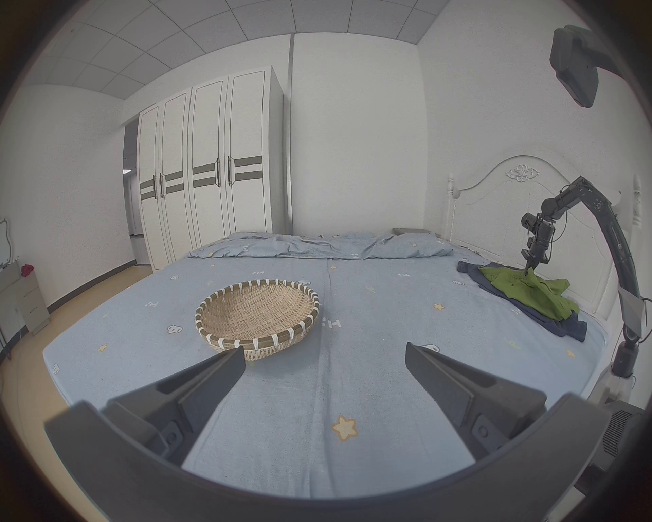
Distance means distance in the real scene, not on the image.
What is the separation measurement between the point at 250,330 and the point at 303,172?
175.8cm

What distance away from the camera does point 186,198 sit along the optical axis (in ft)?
4.26

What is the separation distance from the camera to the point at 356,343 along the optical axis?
0.35 metres

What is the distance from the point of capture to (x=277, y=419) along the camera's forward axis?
0.20 m

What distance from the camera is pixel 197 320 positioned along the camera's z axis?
0.28m

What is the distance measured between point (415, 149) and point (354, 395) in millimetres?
2254

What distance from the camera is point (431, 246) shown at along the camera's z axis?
3.120 ft

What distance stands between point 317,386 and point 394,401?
0.423ft

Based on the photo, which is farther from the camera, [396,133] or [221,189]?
[396,133]

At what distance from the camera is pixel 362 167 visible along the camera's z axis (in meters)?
1.74

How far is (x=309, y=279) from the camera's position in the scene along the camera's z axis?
2.170 ft

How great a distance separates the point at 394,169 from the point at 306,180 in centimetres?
97.5

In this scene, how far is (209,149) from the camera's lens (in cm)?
117.4

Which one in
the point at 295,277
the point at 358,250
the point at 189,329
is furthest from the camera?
the point at 358,250

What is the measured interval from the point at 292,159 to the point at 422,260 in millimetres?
1610

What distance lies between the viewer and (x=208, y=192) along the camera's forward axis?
129.5 centimetres

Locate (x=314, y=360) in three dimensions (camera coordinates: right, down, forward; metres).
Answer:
(-0.021, 0.188, 0.309)

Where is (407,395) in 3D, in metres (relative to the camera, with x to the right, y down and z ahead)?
(0.134, 0.221, 0.230)

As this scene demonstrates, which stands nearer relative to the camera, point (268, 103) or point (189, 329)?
point (189, 329)

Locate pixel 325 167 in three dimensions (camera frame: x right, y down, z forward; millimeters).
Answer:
(3, -992, 1734)

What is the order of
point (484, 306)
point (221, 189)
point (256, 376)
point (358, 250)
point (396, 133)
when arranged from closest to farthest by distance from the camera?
point (256, 376) < point (484, 306) < point (358, 250) < point (221, 189) < point (396, 133)

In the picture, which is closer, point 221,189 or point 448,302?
point 448,302

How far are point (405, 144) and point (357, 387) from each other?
2208mm
